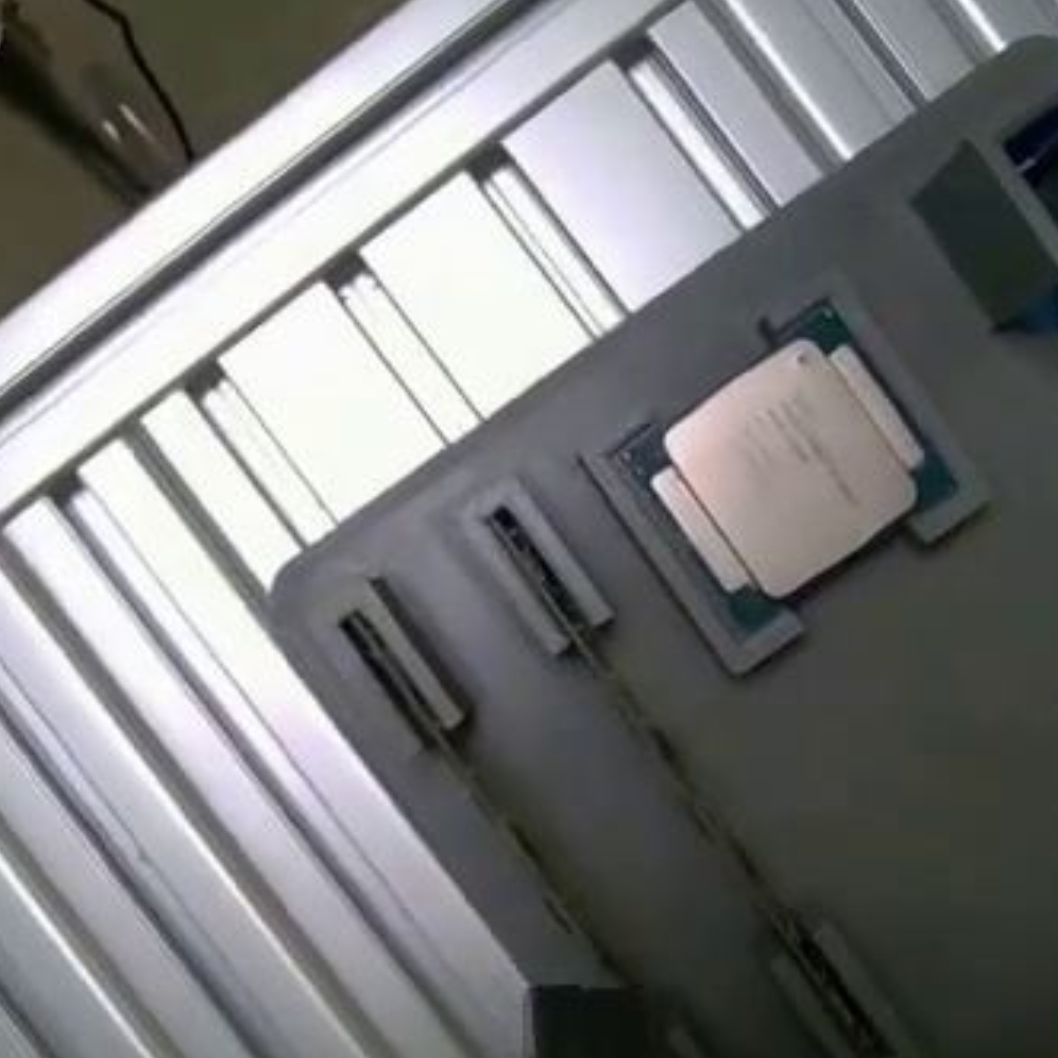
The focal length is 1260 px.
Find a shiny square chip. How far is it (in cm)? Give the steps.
Pixel: (795, 479)
Opposite edges: (689, 539), (867, 415)
Size in the image = √((867 − 689)² + (539 − 415)²) = 217 px
Physical size ≈ 4.3 cm
Depth = focal length × physical size ÷ size in the image = 1260 × 4.3 ÷ 217 = 25.0 cm
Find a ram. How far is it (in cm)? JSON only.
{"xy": [683, 801], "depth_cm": 27.0}
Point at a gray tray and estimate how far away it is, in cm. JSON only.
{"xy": [970, 747], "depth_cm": 26.7}
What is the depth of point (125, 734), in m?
0.28
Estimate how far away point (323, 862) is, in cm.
28.3
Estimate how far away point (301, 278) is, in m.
0.28
